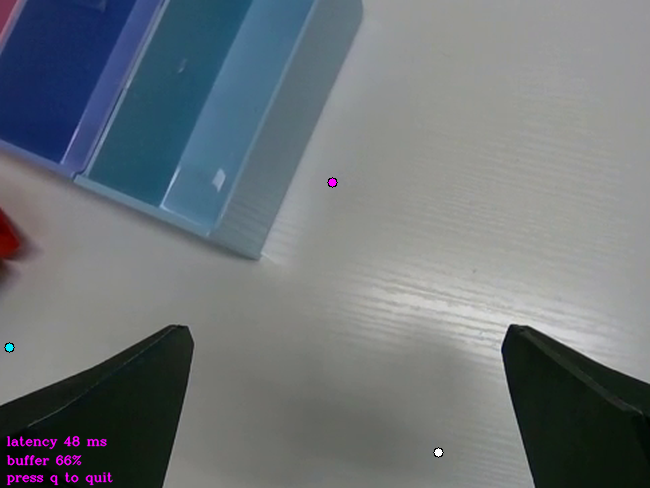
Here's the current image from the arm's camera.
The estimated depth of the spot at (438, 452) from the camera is 0.27 m.
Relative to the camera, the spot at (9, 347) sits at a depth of 0.33 m.
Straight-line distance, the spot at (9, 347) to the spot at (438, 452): 0.26 m.
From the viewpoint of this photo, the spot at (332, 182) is 0.31 m away.
